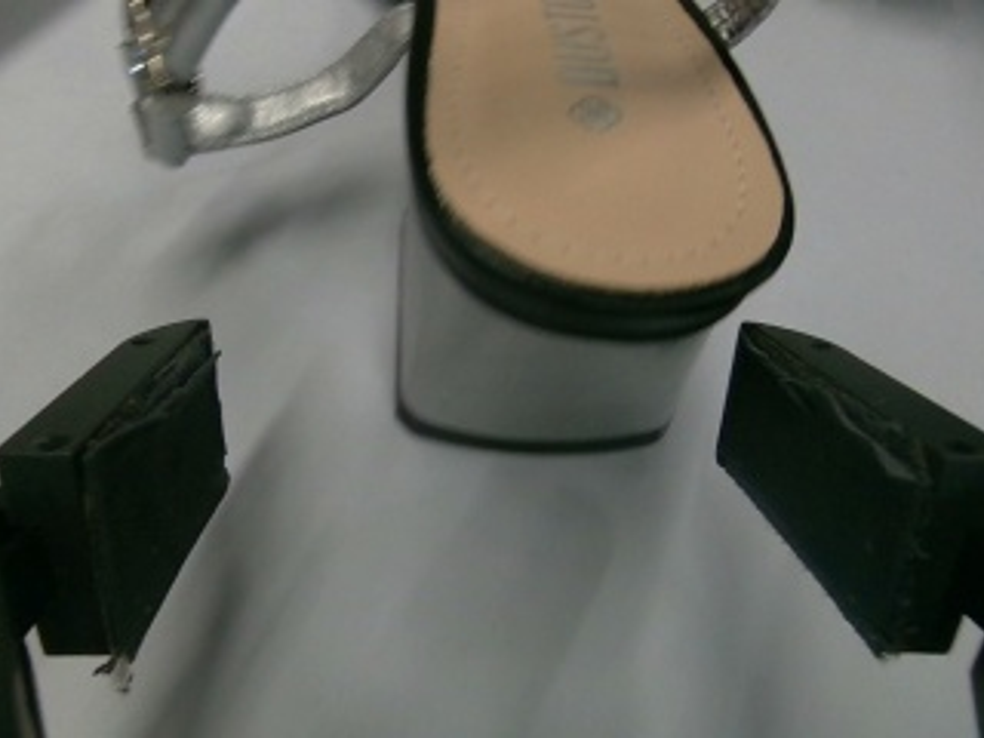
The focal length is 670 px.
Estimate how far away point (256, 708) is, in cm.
10.1
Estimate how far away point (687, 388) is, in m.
0.13
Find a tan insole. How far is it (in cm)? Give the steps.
Pixel: (604, 170)
Endpoints: (428, 146), (767, 146)
Apparent span = 767 − 428 = 339 px
Physical span ≈ 4.6 cm
Depth = focal length × physical span ÷ apparent span = 670 × 4.6 ÷ 339 = 9.1 cm
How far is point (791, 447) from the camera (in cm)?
8.2
